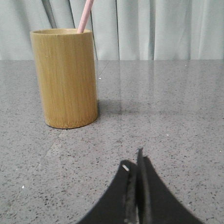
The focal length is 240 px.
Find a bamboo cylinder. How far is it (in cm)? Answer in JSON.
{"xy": [67, 76], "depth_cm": 31.5}
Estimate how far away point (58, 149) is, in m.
0.297
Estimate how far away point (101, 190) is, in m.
0.231
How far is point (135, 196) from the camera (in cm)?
9.3
